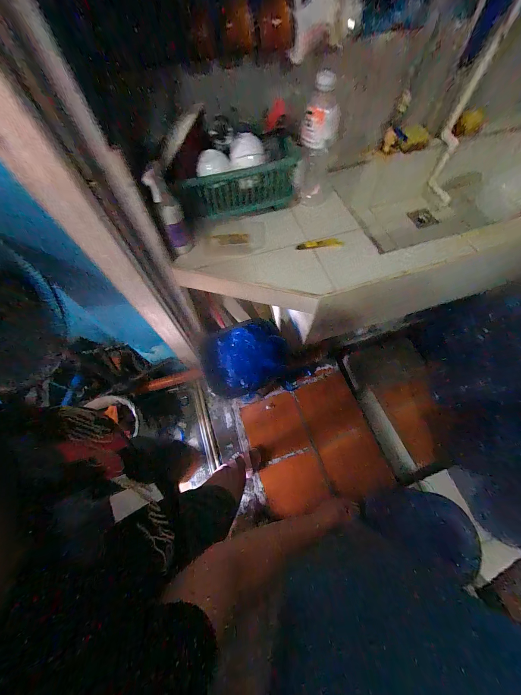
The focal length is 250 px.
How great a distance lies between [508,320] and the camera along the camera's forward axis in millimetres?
975

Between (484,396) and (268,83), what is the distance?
1348 mm

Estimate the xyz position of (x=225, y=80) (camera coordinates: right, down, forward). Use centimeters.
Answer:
(-7.3, -56.3, 52.0)

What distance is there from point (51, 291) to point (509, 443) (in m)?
1.69

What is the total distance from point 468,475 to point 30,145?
1660mm

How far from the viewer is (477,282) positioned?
941 mm

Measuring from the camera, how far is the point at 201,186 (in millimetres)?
634

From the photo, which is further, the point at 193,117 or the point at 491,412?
the point at 491,412

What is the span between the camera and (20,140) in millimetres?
399

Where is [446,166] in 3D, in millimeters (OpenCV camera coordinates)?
(764, -741, 1011)

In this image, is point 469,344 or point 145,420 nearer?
point 469,344

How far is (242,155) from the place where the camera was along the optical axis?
662mm

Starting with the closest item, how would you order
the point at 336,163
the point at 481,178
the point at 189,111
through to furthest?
the point at 189,111 < the point at 336,163 < the point at 481,178

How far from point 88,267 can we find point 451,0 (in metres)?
1.18

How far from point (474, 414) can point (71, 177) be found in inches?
61.61

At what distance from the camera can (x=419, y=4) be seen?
62.4cm

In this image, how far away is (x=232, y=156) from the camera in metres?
0.66

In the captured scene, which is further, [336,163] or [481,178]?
[481,178]

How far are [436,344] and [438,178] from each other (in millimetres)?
713

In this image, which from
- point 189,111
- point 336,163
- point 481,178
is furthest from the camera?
point 481,178

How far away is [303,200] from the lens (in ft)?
2.55

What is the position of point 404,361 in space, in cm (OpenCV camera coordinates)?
(74.2, 7.0, 126.6)

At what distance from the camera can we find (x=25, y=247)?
56.4cm
